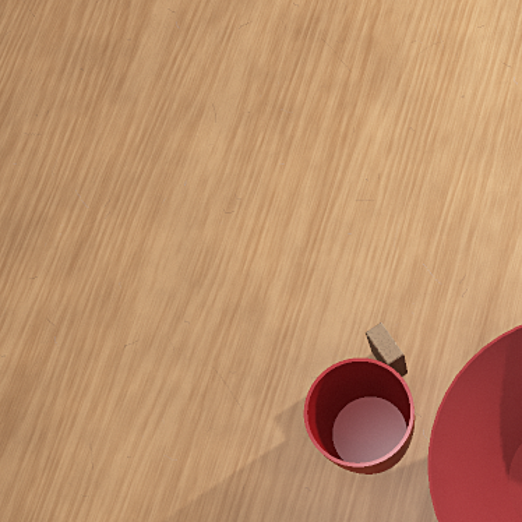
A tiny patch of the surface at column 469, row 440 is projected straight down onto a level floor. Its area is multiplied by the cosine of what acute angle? 56°.
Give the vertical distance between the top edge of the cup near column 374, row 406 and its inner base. 0.075 metres.
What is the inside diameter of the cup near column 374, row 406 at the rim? 0.065 metres.
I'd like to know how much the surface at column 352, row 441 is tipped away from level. 0°.
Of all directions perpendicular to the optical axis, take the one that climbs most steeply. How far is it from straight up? 64°.
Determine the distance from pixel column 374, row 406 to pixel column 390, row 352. 0.056 metres.
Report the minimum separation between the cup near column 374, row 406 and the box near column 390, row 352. 0.007 metres.
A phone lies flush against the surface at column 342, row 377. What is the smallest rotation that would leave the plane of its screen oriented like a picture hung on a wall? 3°.
